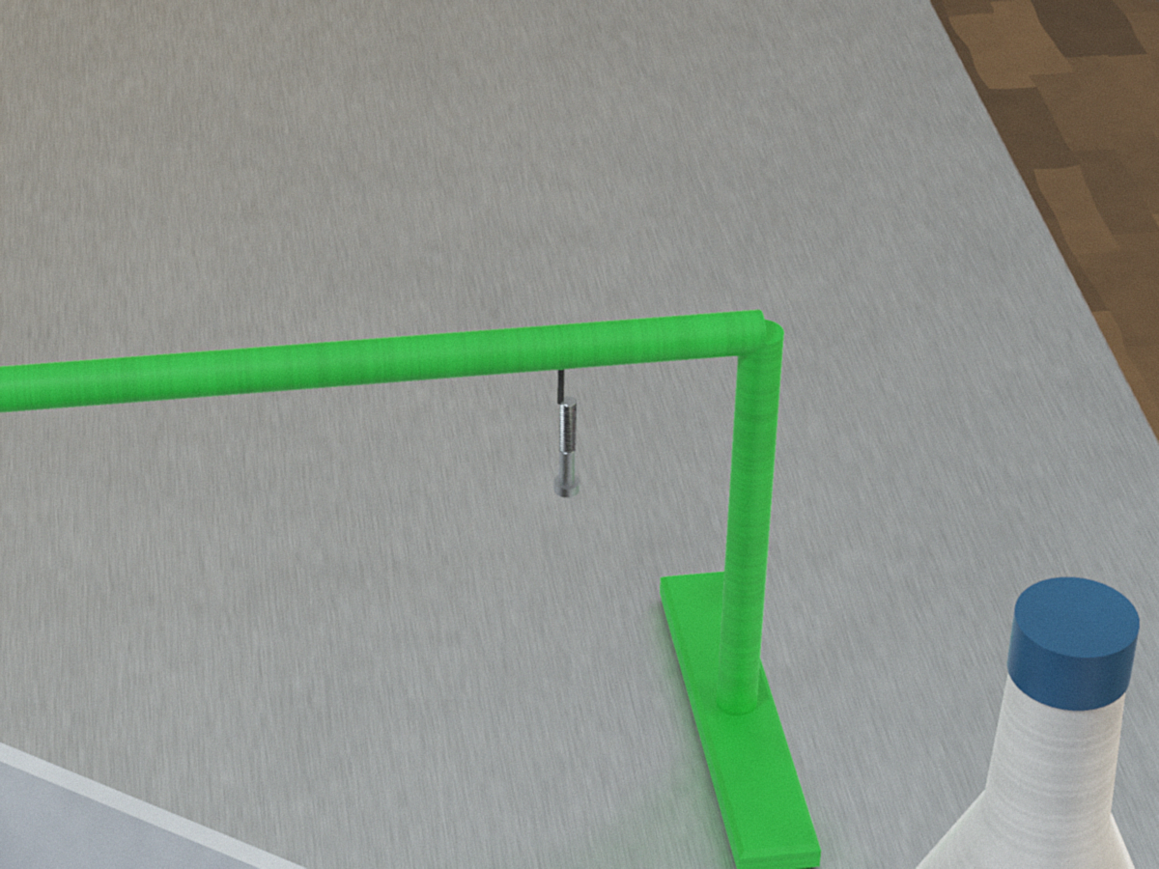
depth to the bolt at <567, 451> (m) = 1.001
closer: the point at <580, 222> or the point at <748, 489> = point at <748, 489>
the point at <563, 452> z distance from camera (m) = 1.002
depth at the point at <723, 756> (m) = 1.066
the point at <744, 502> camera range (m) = 1.023
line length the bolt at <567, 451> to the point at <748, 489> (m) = 0.068
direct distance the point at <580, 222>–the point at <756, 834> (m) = 0.433
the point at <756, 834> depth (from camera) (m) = 1.033
